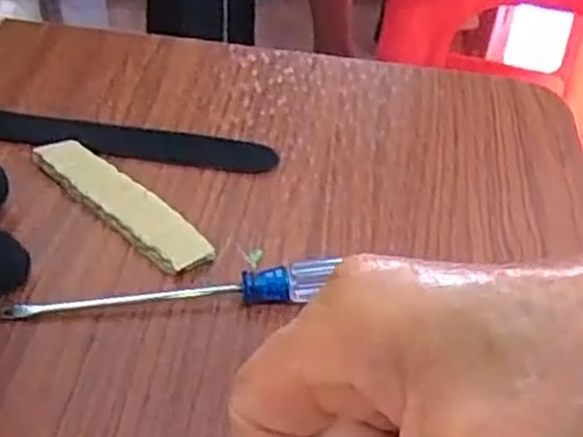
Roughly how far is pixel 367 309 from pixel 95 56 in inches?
10.33

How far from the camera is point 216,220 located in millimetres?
293

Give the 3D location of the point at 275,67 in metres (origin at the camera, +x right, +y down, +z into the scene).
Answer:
(-0.008, -0.074, 0.382)

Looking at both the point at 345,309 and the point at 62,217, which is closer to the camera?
the point at 345,309

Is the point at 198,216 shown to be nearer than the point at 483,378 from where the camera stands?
No

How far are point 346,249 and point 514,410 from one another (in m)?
0.142

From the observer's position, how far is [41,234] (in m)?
0.285

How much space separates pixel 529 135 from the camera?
347 millimetres

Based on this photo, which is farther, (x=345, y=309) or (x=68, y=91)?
(x=68, y=91)

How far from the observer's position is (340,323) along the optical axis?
0.542 ft

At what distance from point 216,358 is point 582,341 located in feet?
0.410

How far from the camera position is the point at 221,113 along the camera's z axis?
35.2 cm

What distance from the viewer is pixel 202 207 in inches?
11.67

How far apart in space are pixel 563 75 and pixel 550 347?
3.467 ft

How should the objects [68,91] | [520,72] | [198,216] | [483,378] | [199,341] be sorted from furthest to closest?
[520,72]
[68,91]
[198,216]
[199,341]
[483,378]

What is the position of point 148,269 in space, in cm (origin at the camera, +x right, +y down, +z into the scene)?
(-5.0, 1.8, 27.2)

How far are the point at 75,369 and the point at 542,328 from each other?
14.5 cm

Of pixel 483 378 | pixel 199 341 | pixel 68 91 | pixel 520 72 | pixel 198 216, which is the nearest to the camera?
pixel 483 378

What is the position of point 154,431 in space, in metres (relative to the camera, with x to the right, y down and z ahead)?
(-0.040, 0.062, 0.226)

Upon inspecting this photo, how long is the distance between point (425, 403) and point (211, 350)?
0.104 meters

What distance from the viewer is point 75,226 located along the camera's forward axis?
290 millimetres

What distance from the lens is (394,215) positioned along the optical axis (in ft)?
0.994

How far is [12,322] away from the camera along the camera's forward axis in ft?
0.820
